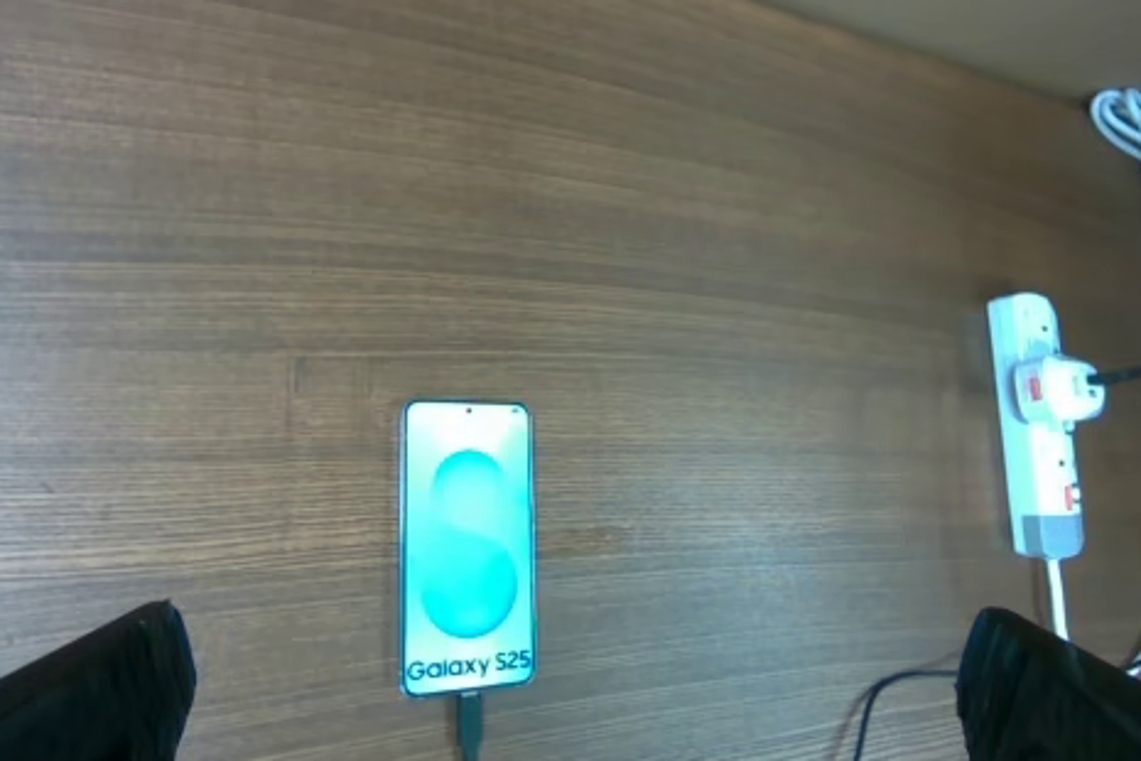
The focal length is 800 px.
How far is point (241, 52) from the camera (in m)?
0.404
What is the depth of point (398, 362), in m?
0.414
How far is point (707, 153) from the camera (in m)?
0.534
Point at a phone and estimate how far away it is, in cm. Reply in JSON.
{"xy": [469, 521], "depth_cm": 41.0}
